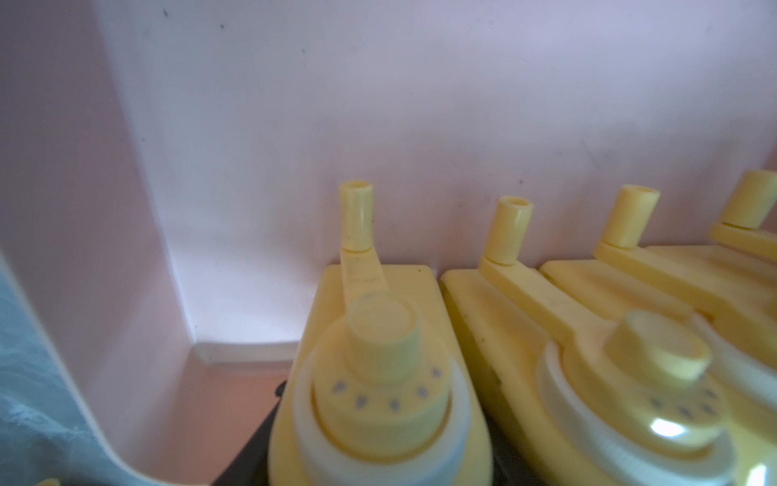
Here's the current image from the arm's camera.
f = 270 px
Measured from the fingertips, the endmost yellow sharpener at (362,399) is 2 inches away.
